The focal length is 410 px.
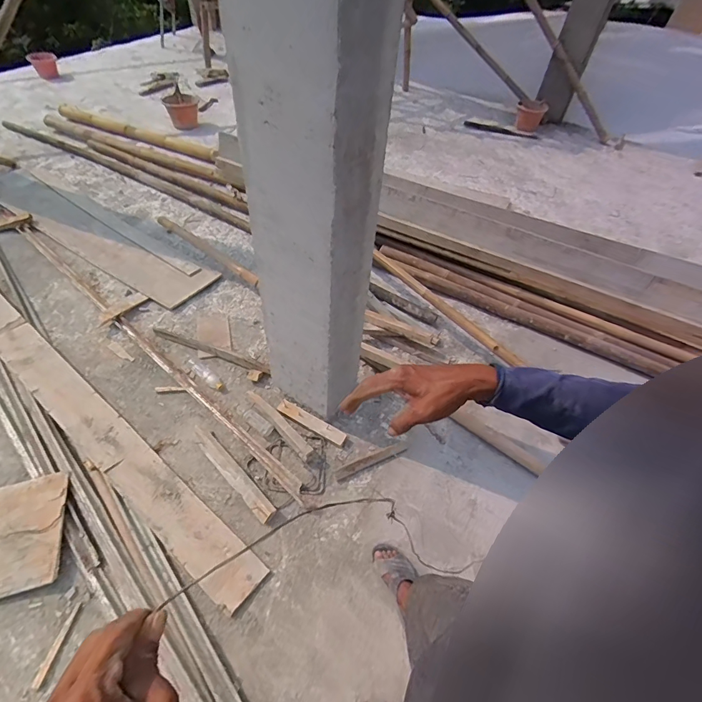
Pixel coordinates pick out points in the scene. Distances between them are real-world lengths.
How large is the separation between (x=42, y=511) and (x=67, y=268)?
5.025 ft

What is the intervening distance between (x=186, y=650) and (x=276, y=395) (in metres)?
0.916

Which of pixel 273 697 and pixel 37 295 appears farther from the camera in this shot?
pixel 37 295

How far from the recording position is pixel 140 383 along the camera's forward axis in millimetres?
1802

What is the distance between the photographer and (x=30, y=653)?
3.867 feet

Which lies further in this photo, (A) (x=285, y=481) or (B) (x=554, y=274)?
(B) (x=554, y=274)

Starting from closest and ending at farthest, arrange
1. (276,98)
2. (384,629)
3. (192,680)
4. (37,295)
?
1. (276,98)
2. (192,680)
3. (384,629)
4. (37,295)

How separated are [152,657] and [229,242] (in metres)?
2.588

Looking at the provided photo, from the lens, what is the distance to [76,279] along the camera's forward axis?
2277 millimetres

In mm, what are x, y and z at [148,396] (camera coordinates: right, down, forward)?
(-882, 200, 1770)

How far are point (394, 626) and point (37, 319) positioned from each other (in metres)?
2.144

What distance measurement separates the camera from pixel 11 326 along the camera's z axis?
6.470 ft

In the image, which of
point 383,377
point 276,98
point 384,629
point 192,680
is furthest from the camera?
point 384,629

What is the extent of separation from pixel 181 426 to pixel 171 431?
4.1 centimetres

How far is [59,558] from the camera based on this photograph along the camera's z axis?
129.7cm

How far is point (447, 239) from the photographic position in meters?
2.375

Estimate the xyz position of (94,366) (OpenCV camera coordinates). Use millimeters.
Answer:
(-1167, 70, 1851)

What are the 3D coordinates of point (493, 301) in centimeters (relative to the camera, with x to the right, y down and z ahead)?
(81.4, -28.3, 232.0)

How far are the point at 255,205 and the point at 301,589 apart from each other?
118.7 centimetres

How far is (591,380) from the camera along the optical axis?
446 mm

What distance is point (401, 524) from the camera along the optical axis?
1473mm

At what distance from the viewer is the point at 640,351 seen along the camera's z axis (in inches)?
87.34

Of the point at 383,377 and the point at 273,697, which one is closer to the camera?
the point at 383,377
